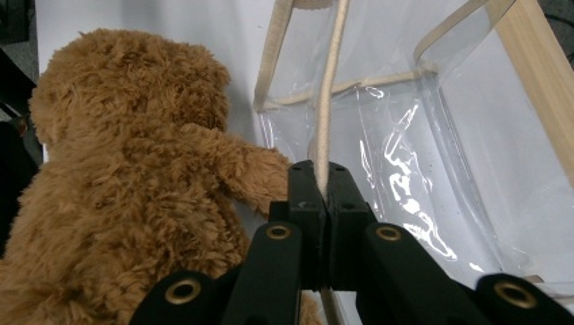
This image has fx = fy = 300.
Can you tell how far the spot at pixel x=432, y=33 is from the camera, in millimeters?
333 millimeters
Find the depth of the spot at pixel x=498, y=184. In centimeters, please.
29.0 centimeters
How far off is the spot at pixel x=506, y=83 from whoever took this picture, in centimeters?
32.0 centimeters
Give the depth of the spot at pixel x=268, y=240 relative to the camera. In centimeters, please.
6.9 centimeters
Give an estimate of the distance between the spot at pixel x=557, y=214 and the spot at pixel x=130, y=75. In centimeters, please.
38.9 centimeters
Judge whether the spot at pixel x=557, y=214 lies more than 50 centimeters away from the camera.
no
